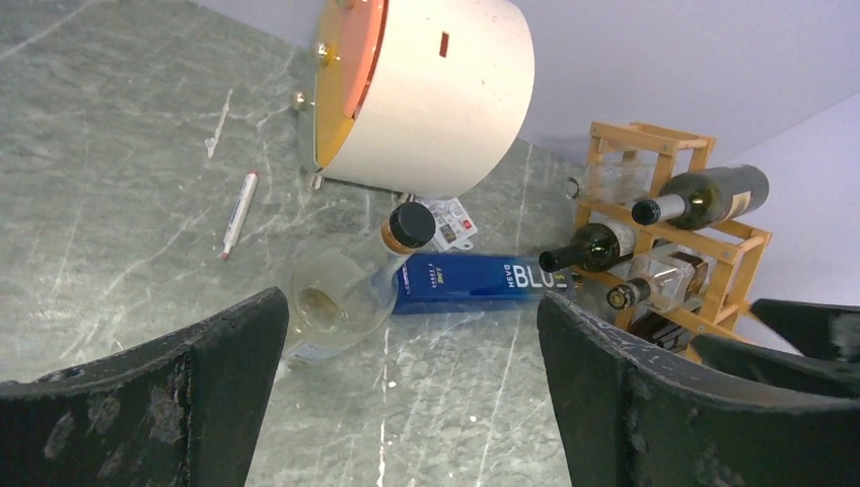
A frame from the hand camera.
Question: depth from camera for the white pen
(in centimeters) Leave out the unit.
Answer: 48.1

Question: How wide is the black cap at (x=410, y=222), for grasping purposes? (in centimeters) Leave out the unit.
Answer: 2.7

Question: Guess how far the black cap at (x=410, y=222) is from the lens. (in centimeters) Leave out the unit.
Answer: 26.3

